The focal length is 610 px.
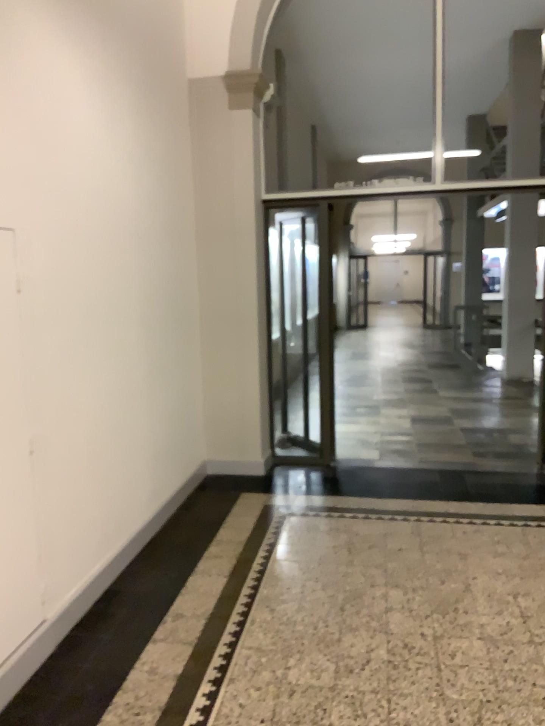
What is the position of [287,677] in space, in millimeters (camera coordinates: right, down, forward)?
(59, 1244, 2348)

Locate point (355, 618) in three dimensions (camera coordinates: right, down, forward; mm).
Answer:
(375, 1183, 2738)

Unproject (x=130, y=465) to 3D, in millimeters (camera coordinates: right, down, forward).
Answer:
(-805, 630, 3488)

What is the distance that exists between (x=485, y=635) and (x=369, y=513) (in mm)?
1378

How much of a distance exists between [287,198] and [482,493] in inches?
103

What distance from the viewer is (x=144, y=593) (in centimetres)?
300

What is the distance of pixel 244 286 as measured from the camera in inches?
181

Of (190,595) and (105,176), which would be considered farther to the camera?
(105,176)

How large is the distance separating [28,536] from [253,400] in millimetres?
2420

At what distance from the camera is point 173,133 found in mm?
4285

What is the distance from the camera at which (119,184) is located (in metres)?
3.33

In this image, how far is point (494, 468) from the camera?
183 inches

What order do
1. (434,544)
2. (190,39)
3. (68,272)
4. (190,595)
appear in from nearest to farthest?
(68,272) < (190,595) < (434,544) < (190,39)

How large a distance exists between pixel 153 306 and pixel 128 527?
4.47 ft

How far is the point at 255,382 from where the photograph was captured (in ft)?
15.3

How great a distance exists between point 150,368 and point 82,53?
5.87ft

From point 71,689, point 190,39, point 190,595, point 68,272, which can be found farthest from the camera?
point 190,39

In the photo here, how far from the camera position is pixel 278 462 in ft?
16.1

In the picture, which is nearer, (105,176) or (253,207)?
(105,176)

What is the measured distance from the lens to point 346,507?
4035mm

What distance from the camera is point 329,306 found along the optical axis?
488 cm

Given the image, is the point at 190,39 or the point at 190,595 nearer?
the point at 190,595

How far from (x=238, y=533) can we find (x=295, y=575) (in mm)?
642
